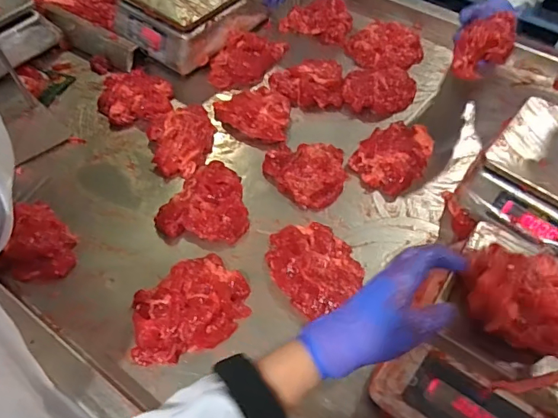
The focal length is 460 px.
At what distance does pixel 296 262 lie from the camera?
2.161ft

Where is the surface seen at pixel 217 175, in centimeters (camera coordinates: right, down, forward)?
(-9.9, -5.4, 72.9)

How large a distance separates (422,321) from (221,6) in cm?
78.8

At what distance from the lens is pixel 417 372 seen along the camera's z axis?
52.0 centimetres

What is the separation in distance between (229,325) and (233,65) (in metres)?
0.550

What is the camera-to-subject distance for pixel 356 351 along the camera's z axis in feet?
1.159

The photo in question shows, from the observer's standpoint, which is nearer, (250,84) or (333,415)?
(333,415)

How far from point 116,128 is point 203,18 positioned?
0.277 meters

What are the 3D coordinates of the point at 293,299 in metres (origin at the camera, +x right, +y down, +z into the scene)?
(0.020, 0.128, 0.640)

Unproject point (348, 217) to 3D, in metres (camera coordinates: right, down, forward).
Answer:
(0.115, 0.014, 0.754)

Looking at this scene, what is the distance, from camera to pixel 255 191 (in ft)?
2.623

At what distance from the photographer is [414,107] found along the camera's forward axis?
895 millimetres

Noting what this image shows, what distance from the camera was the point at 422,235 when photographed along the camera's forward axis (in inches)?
28.86

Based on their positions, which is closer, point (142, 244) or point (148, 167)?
point (142, 244)

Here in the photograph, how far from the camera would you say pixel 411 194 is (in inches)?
30.87

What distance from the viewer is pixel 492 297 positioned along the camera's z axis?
17.67 inches

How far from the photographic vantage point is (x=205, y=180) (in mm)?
725

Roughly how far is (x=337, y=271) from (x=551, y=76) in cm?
66.3

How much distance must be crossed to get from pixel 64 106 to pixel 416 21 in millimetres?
783

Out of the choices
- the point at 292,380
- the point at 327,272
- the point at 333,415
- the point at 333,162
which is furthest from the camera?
the point at 333,162

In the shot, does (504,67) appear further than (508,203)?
Yes

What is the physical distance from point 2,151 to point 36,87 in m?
0.492

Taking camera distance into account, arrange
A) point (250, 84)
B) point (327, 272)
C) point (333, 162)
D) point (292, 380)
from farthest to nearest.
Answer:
point (250, 84) > point (333, 162) > point (327, 272) > point (292, 380)
